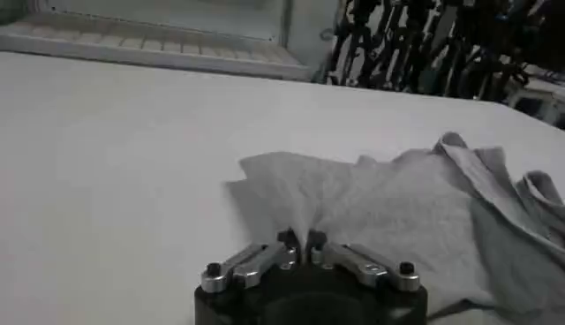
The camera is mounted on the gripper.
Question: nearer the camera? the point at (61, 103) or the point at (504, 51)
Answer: the point at (61, 103)

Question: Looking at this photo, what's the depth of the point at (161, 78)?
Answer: 51 cm

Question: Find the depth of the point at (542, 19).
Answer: 129 cm

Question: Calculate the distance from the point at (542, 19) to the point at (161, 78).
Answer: 164 cm

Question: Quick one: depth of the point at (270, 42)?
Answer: 128 cm

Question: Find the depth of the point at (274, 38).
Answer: 128 cm

